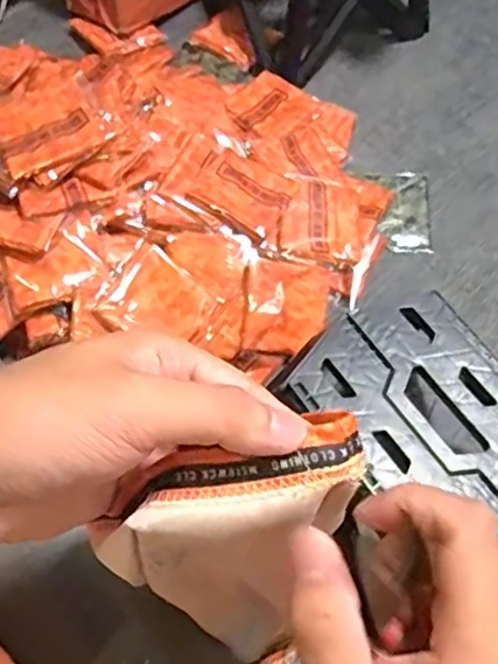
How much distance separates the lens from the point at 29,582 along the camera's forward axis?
42.0cm

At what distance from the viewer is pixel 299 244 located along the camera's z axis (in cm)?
92.7

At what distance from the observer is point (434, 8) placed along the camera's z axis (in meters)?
1.223

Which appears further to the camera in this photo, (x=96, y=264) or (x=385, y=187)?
(x=385, y=187)

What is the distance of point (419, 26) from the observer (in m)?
1.172

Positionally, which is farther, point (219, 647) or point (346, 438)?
point (219, 647)

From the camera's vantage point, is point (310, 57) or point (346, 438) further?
point (310, 57)

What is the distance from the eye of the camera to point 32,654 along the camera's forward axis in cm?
40.7

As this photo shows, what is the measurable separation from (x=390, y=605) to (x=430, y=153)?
3.182 feet

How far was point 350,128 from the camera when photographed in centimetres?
108.7

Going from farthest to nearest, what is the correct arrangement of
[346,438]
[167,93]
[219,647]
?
[167,93] > [219,647] > [346,438]

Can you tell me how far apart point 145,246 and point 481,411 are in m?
0.458

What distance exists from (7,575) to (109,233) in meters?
0.542

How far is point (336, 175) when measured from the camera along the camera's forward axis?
100.2 cm

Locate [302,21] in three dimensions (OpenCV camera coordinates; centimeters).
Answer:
(8.7, -50.3, 106.5)

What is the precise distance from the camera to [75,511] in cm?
24.8

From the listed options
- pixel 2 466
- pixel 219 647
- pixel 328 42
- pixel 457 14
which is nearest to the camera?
pixel 2 466

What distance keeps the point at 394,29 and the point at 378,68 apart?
81mm

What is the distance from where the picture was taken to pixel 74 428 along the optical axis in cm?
20.7

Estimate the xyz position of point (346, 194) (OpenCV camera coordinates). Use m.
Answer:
(0.146, -0.205, 0.981)

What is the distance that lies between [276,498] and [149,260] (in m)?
0.657

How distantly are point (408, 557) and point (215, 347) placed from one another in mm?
651

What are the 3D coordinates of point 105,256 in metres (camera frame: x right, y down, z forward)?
(-0.186, -0.099, 0.857)
